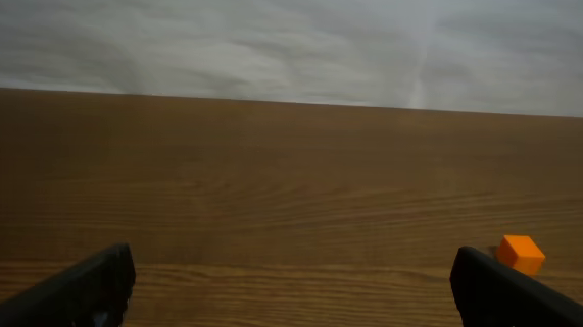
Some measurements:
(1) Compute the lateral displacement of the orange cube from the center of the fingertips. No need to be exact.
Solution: Estimate: 0.20 m right.
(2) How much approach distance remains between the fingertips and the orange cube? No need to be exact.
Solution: It's 0.17 m.
